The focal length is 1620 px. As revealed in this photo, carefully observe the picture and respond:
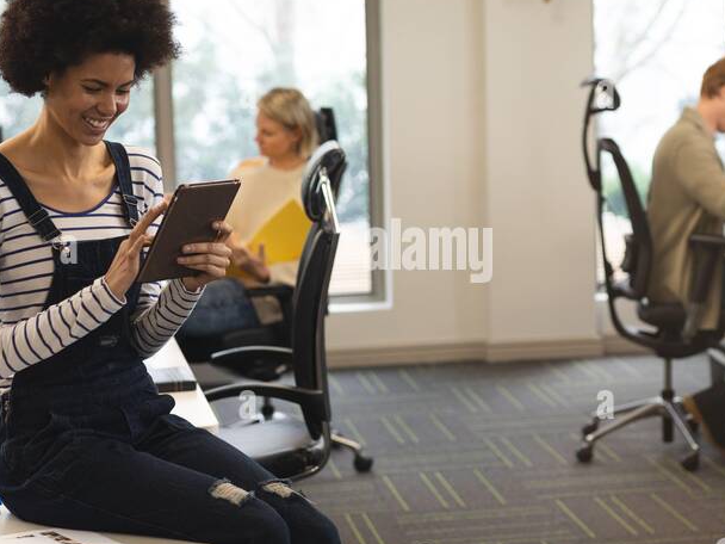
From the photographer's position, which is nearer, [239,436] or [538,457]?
[239,436]

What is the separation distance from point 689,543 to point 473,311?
2954 millimetres

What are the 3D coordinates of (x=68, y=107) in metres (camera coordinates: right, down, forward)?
(-0.50, -0.28, 2.80)

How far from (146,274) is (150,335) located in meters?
0.25

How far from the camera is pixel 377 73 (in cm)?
770

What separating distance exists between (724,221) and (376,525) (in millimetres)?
1643

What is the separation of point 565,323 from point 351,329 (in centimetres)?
102

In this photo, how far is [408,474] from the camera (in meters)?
5.73

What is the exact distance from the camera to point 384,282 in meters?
7.74

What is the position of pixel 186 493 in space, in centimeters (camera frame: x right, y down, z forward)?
(-28, 36, 261)

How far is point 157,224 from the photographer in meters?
2.66

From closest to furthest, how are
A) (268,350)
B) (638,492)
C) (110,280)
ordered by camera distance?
(110,280)
(268,350)
(638,492)

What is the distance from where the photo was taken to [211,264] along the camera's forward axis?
8.81 feet

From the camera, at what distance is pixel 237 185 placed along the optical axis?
2.72 m

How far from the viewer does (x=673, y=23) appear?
25.6 ft

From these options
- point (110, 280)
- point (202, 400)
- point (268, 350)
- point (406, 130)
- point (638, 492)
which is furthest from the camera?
point (406, 130)

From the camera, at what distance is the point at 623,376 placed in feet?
23.7

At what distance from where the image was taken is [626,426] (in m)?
6.15

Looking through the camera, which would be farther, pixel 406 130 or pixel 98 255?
pixel 406 130

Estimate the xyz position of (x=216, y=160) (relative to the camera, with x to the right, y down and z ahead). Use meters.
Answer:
(-0.68, -0.52, 7.63)

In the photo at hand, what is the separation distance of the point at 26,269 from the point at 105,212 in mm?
177

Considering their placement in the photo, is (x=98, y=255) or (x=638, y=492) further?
(x=638, y=492)

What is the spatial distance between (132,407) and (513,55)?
4.92 meters
